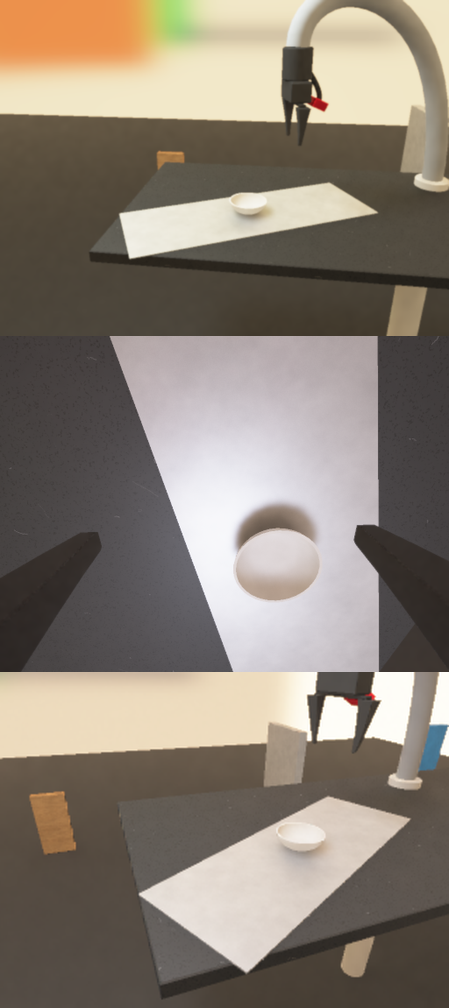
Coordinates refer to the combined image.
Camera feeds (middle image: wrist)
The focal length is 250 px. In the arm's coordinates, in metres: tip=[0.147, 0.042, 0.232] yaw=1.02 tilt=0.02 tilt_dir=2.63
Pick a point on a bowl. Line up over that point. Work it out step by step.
Bowl: pixel (277, 565)
Where the gripper would land: (224, 445)
Offset right in the picture ≈ 0.058 m
Offset up in the picture ≈ -0.140 m
Picture right, in the arm's axes = (cos(yaw), sin(yaw)) = (cos(1.02), sin(1.02)) = (0.523, 0.852)
Picture up, in the arm's axes = (-sin(yaw), cos(yaw)) = (-0.852, 0.523)
Move = offset right × picture right + offset up × picture up = 0.058 × (0.523, 0.852) + (-0.140) × (-0.852, 0.523) = (0.150, -0.024) m
New position = tip + move = (0.147, 0.042) + (0.150, -0.024) = (0.297, 0.018) m
Distance to move = √(0.150² + (-0.024)²) = 0.152 m
Lined up before the move (within 0.02 m)? 0.152 ≥ 0.02, so no
